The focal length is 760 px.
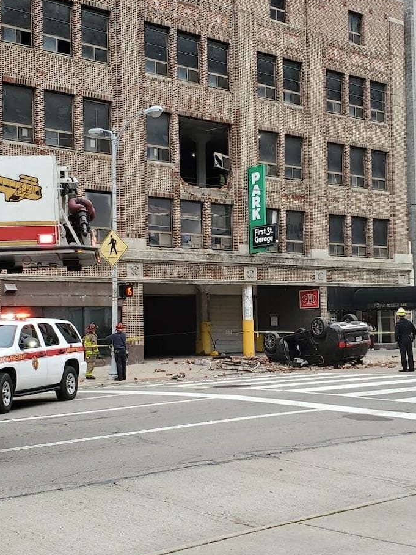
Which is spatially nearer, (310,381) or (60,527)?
(60,527)

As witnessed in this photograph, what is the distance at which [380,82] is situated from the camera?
43.2 meters

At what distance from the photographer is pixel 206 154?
39.9 m

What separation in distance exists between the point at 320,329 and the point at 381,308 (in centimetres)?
1575

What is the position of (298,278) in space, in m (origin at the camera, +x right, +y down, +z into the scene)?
(4.55, 0.05, 38.36)

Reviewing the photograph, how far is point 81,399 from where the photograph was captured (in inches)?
683

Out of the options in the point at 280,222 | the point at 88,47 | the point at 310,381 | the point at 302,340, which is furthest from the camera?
the point at 280,222

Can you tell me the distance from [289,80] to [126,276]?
47.5 feet

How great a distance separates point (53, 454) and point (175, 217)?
24261mm

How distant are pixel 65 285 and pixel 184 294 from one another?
34.9ft

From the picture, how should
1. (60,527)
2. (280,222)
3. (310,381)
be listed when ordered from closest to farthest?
(60,527)
(310,381)
(280,222)

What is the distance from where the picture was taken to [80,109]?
31.0m

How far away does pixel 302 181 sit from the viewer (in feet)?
128

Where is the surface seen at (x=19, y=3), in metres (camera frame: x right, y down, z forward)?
(-7.36, -10.69, 30.02)

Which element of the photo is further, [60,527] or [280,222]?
[280,222]

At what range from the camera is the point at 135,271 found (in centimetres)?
3203

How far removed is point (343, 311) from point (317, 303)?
198cm

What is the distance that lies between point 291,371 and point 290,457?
16.1 meters

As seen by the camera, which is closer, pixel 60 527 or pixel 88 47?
pixel 60 527

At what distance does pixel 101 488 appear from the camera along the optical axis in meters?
7.70

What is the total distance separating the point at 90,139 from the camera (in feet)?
103

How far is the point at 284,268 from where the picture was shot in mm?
37753

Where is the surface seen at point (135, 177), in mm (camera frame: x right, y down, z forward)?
(-3033, -4203, 32224)
